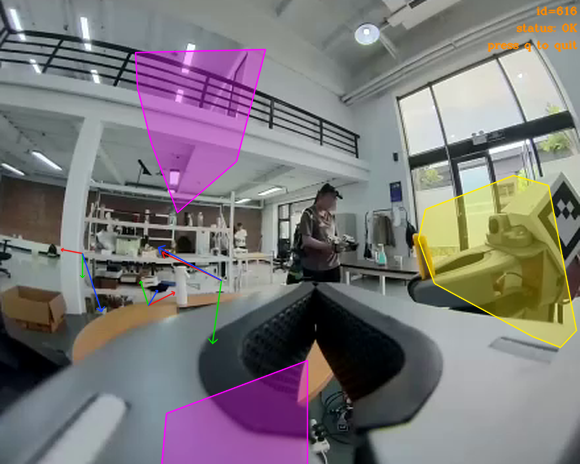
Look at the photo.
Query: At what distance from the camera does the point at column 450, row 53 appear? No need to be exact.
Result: 228 cm
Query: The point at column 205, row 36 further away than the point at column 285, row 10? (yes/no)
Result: yes
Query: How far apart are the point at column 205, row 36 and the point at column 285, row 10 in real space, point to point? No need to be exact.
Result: 200 cm
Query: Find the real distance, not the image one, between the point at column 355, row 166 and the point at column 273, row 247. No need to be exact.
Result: 387 cm
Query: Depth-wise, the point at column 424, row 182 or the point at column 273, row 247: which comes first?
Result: the point at column 424, row 182
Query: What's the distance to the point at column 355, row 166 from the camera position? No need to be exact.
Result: 426 cm
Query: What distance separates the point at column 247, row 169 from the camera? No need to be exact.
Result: 425 cm
